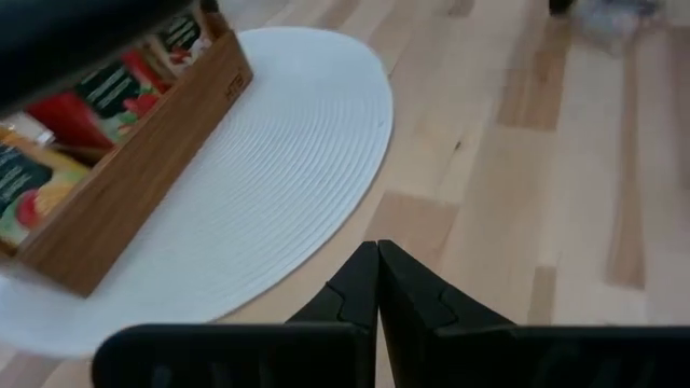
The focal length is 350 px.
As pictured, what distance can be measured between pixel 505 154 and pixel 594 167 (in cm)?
5.1

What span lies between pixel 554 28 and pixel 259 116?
272 millimetres

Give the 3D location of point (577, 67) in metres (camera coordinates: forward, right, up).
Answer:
(0.264, 0.176, 0.099)

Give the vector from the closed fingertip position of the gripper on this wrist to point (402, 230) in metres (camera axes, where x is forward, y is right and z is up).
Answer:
(0.100, 0.023, -0.001)

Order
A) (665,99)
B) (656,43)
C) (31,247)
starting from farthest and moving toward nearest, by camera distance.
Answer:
(656,43) > (665,99) > (31,247)

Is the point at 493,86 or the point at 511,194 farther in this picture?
the point at 493,86

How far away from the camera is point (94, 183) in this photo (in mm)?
224

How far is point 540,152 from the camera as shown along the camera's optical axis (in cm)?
22.4

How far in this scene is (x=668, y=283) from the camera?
16.1cm

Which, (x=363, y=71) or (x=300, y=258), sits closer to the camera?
(x=300, y=258)

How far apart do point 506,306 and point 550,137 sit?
0.12 meters

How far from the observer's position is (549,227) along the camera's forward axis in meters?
0.19

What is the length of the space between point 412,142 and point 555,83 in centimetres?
11.8

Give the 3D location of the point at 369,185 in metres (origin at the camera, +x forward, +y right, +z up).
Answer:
(0.236, 0.014, 0.008)

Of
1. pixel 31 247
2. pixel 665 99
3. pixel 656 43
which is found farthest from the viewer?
pixel 656 43

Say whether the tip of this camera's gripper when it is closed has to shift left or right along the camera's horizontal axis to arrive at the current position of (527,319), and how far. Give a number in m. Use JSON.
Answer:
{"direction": "right", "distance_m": 0.075}

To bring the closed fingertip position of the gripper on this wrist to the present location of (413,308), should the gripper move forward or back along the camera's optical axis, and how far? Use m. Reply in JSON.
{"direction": "back", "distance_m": 0.043}

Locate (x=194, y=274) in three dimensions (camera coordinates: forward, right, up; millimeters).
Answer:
(219, -96, -49)

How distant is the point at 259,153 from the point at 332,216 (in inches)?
3.72

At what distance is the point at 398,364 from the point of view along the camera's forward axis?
0.265ft

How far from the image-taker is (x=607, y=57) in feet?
0.87

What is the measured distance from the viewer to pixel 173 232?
24.5cm

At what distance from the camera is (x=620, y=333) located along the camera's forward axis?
35mm

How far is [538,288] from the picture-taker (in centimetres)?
17.2

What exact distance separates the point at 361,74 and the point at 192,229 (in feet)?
0.64

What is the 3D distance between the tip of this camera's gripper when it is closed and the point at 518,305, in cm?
10.0
